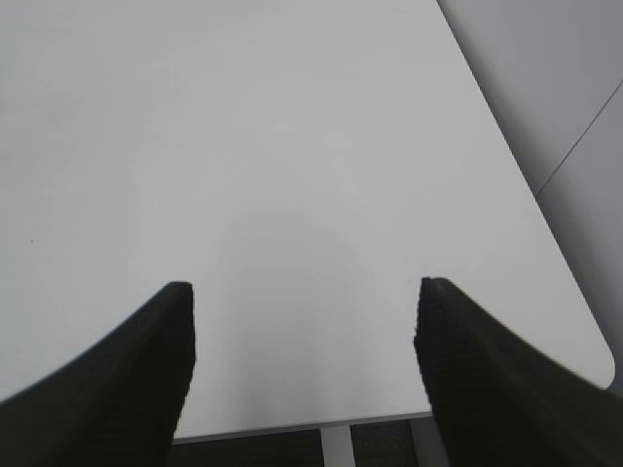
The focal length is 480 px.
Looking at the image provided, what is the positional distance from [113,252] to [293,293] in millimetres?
148

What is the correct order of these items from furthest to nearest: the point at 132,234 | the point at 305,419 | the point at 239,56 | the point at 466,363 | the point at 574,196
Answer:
the point at 239,56 → the point at 574,196 → the point at 132,234 → the point at 305,419 → the point at 466,363

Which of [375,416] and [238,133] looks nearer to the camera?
[375,416]

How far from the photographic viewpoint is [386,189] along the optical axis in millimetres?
449

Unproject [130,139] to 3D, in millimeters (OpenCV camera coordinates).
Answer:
(-173, -72, 456)

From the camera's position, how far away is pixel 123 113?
1.557ft

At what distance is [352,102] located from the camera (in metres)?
0.518

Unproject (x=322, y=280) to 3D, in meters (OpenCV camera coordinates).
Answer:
(0.007, 0.053, 0.386)

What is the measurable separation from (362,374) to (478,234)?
17.0 cm

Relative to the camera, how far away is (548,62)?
19.14 inches

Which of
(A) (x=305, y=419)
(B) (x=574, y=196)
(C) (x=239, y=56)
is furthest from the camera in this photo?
(C) (x=239, y=56)

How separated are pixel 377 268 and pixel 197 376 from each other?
163mm

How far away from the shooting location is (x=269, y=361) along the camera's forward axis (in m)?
0.343

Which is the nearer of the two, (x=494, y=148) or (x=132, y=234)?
(x=132, y=234)

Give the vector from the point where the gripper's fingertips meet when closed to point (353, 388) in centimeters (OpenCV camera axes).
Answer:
(3.0, 9.7, 21.7)

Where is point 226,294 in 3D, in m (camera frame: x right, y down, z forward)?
(-0.068, 0.061, 0.371)

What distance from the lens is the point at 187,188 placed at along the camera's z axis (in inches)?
16.85

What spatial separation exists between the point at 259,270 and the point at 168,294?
28.0 cm

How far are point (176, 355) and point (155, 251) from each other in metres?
0.299

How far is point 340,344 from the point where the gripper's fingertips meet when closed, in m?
0.246

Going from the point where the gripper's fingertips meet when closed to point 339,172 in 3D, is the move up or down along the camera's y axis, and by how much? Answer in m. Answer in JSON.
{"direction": "up", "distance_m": 0.067}

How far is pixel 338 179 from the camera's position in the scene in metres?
0.451

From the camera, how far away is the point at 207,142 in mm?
464

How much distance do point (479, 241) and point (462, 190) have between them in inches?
2.30

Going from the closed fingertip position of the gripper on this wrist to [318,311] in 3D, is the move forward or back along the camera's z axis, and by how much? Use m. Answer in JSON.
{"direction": "forward", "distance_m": 0.249}

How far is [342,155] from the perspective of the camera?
470mm

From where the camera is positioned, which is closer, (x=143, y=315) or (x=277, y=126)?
(x=143, y=315)
